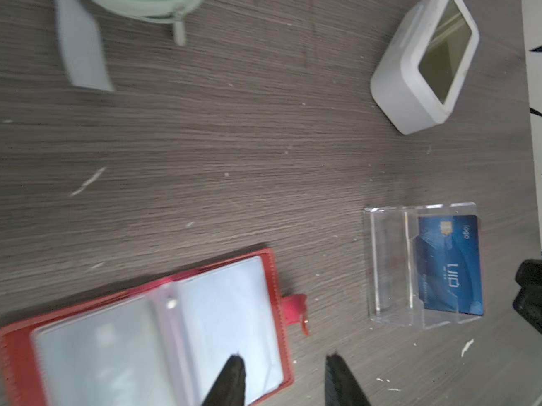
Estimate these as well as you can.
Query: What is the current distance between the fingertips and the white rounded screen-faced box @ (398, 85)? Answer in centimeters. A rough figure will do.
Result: 26 cm
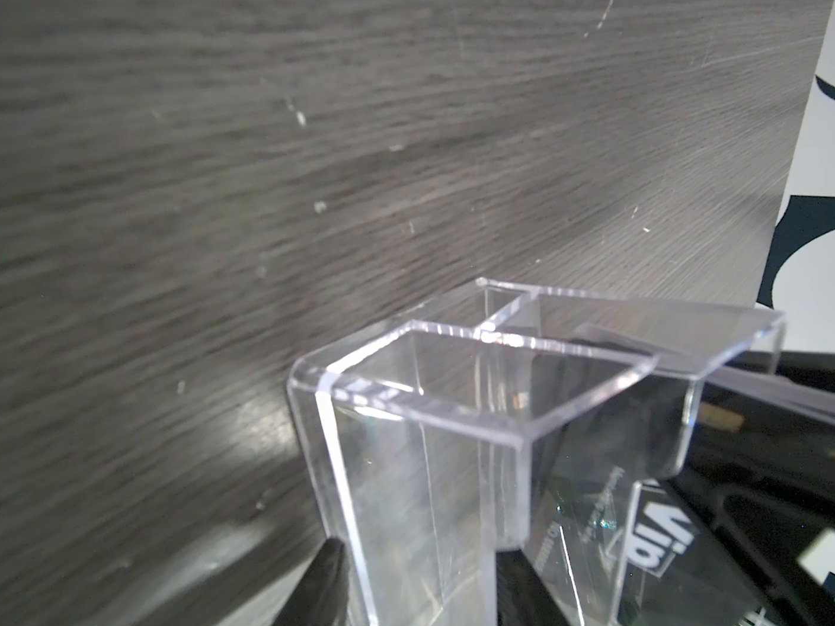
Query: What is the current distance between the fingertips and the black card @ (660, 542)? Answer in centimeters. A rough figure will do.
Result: 6 cm
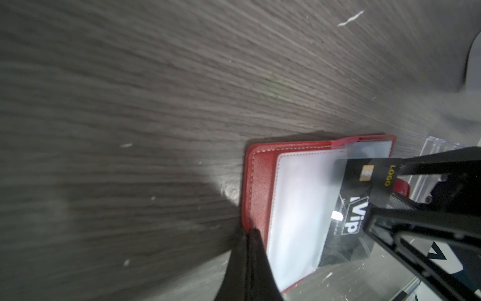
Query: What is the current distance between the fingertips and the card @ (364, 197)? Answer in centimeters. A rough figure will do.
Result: 9 cm
